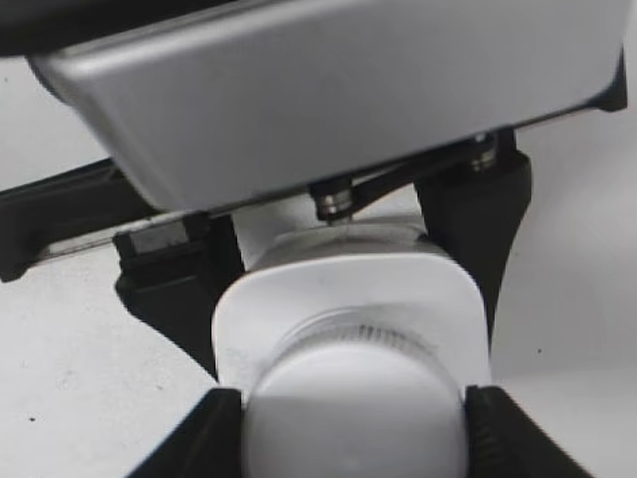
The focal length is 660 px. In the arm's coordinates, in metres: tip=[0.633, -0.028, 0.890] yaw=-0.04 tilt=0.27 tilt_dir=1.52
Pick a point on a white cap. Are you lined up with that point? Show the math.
White cap: pixel (353, 450)
Where the gripper would land: (355, 439)
Gap right in the picture ≈ -0.001 m
Gap up in the picture ≈ 0.002 m
Picture right, in the arm's axes = (cos(yaw), sin(yaw)) = (cos(-0.04), sin(-0.04)) = (0.999, -0.040)
Picture up, in the arm's axes = (-sin(yaw), cos(yaw)) = (0.040, 0.999)
Move = gap right * picture right + gap up * picture up = -0.001 * (0.999, -0.040) + 0.002 * (0.040, 0.999) = (-0.001, 0.002) m
New position = tip + move = (0.633, -0.028) + (-0.001, 0.002) = (0.632, -0.026) m
Length of the move = sqrt((-0.001)^2 + 0.002^2) = 0.002 m
Lined up (within 0.02 m)? 0.002 < 0.02, so yes
